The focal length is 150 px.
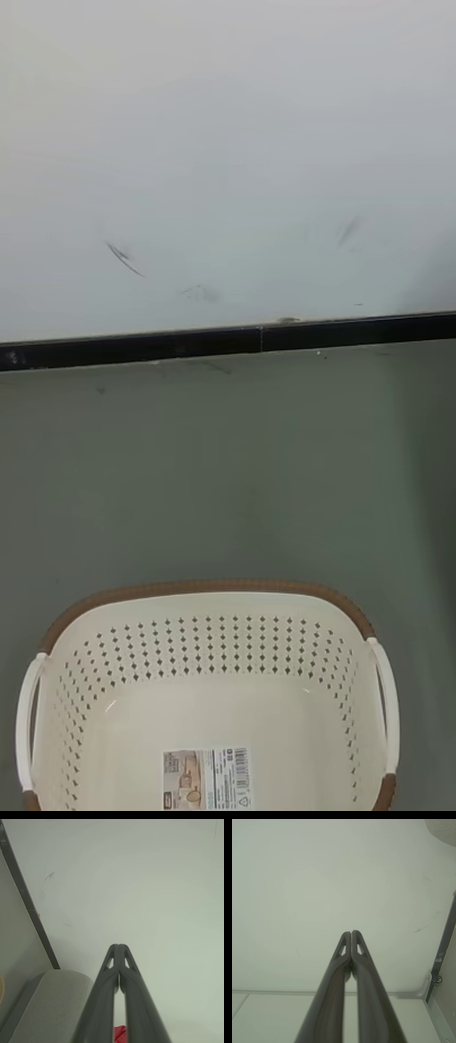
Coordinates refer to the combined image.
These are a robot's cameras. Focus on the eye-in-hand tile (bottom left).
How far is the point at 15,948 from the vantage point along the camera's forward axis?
29.75 inches

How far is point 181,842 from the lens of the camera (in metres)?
0.638

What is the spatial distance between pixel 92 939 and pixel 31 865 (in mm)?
487

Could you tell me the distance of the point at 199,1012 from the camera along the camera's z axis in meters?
1.255

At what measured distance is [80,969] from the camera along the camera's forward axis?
42.45 inches

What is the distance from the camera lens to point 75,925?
89.5cm

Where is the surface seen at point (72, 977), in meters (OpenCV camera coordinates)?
(-0.198, 0.232, 0.764)

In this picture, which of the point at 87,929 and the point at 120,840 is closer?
the point at 120,840

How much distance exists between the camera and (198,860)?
0.663 metres

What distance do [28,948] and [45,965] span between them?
20.8cm

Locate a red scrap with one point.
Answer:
[120,1033]

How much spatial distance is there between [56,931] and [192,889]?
2.575 feet

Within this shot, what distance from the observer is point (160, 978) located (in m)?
1.065

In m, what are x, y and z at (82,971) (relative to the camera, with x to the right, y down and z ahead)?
(-0.210, 0.286, 1.086)

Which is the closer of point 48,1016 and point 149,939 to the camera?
point 48,1016

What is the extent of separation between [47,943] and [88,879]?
0.494m

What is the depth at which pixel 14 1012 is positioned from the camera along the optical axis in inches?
24.92
